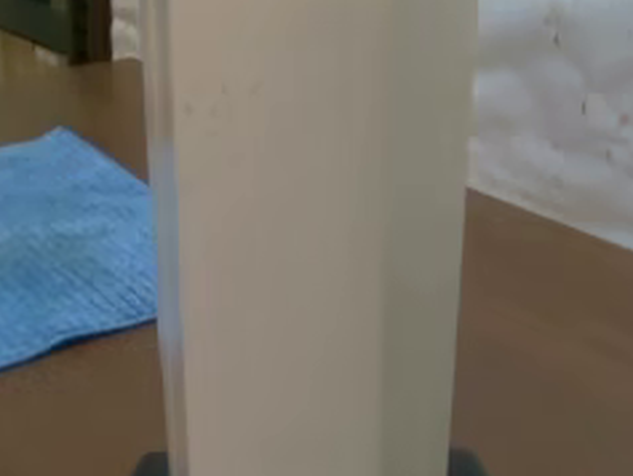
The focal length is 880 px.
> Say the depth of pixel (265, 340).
~6.2 centimeters
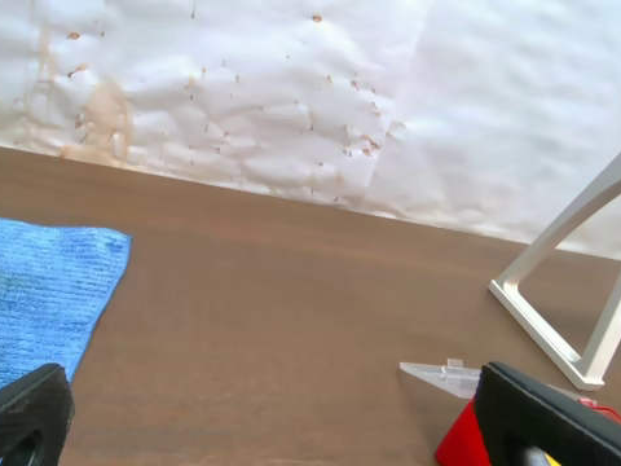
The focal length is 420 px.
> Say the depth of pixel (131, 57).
~50.7 centimeters
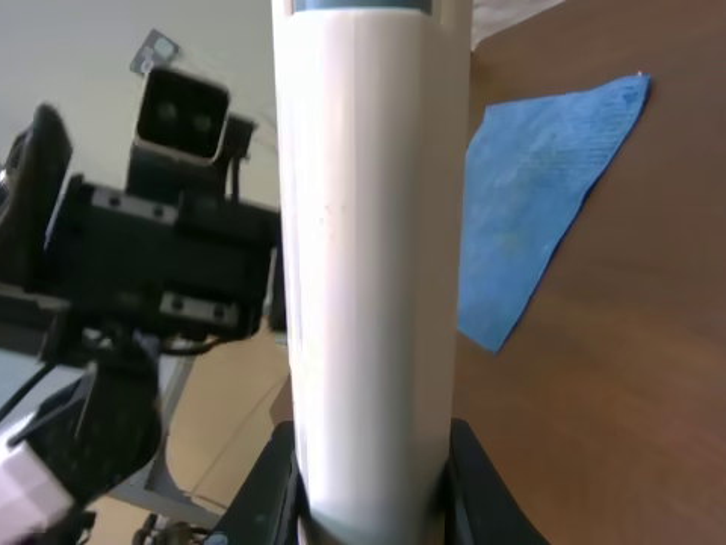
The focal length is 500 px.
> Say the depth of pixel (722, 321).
~30.8 centimeters
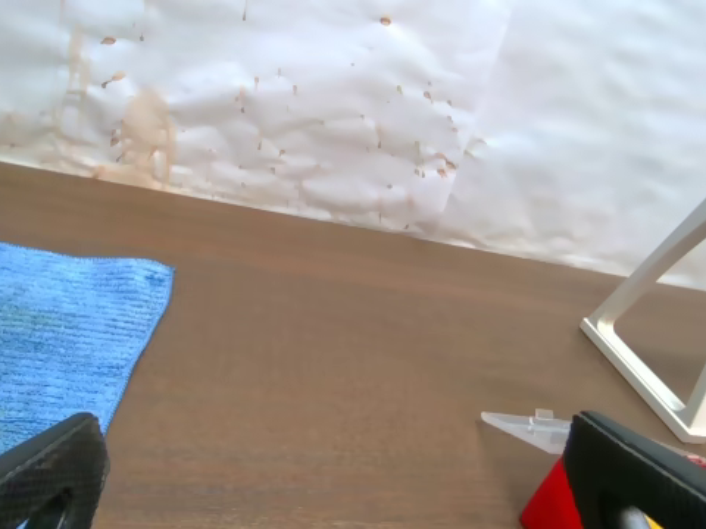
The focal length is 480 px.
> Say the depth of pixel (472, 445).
~35.3 centimeters
